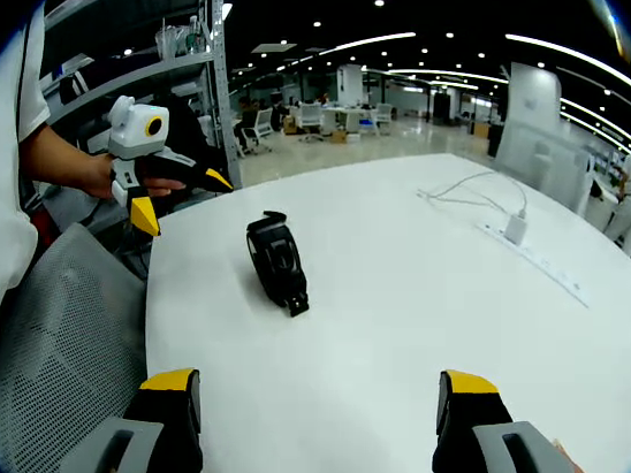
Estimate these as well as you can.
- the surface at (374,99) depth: 518.6 cm.
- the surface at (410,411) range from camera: 15.1 cm.
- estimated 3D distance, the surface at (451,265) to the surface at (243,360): 28.7 cm.
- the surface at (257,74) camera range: 488.7 cm.
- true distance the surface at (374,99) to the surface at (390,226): 598.6 cm.
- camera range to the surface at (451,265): 29.8 cm.
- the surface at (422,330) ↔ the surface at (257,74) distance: 638.6 cm.
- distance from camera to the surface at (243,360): 21.0 cm.
